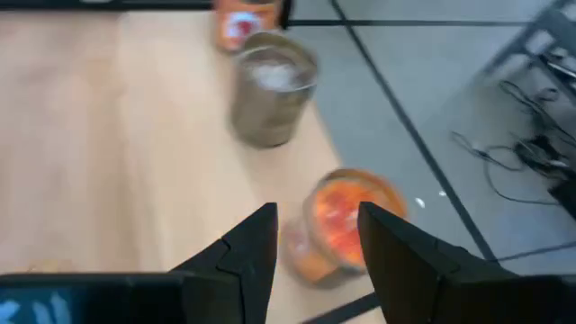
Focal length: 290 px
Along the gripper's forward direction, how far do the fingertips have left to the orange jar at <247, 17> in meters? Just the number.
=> 0.261
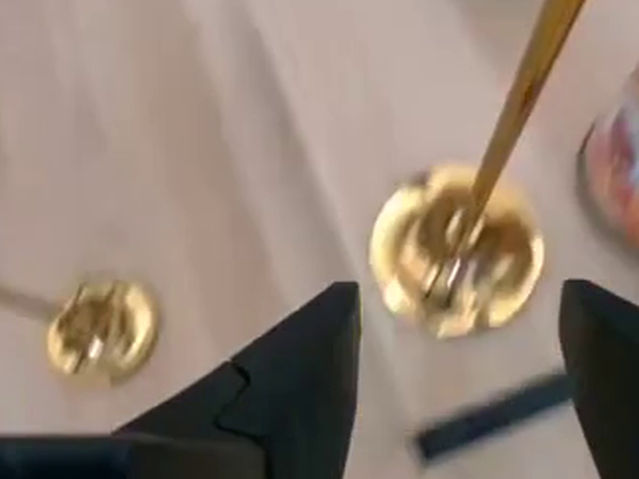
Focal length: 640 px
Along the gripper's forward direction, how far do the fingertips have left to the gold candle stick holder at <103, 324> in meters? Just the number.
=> 0.239
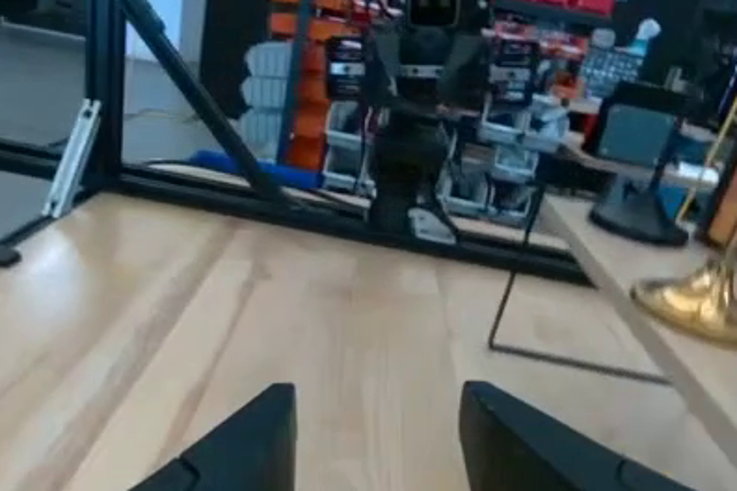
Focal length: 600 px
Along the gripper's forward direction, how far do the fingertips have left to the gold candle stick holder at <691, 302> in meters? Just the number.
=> 0.180
